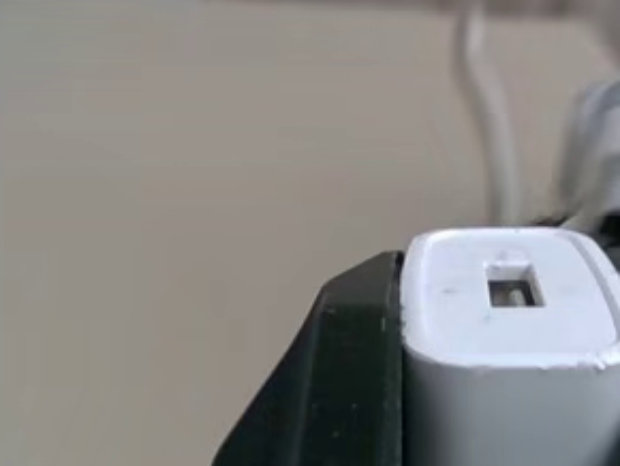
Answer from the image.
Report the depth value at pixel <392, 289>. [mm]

Looks like 84 millimeters.

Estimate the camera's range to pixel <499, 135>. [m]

Somewhere near 0.495 meters.

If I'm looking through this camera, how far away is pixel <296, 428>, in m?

Pixel <296, 428> sits about 0.067 meters away.

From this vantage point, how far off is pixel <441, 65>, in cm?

It's roughly 59.3 centimeters from the lens.

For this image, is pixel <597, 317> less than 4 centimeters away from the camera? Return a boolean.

false

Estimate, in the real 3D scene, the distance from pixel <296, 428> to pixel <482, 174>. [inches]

The distance is about 15.7 inches.

